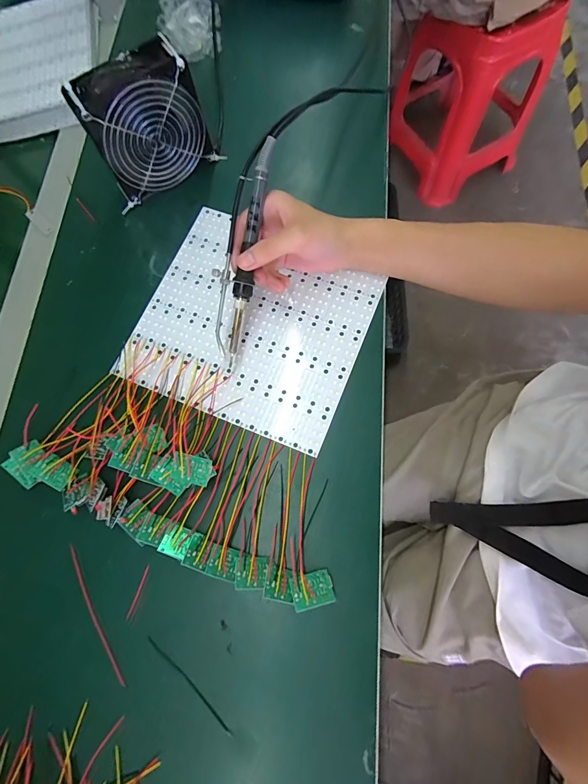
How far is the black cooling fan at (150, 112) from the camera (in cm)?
40.3
